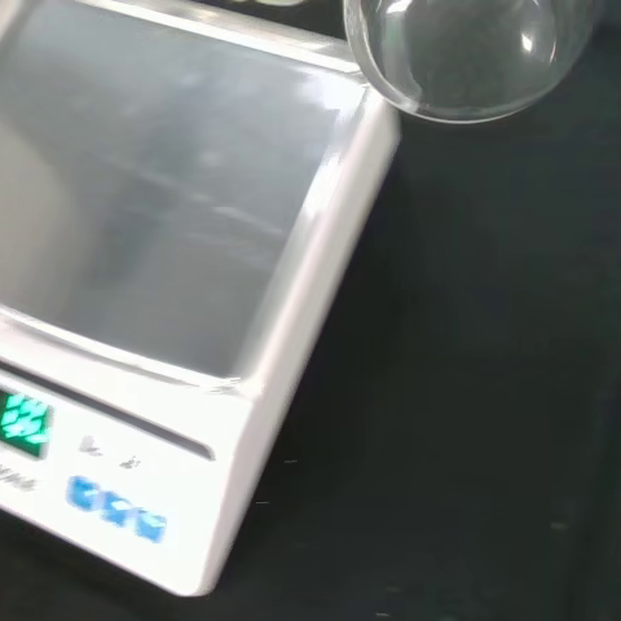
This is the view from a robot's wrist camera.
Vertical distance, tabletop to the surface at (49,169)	7.3 cm
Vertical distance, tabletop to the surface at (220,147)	7.3 cm
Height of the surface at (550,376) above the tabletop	0.0 cm
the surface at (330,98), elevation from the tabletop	7.3 cm
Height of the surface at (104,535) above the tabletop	2.7 cm
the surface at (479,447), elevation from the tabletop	0.0 cm
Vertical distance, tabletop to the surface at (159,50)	7.2 cm
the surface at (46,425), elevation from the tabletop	4.3 cm
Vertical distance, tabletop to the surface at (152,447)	4.9 cm
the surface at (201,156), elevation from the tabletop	7.3 cm
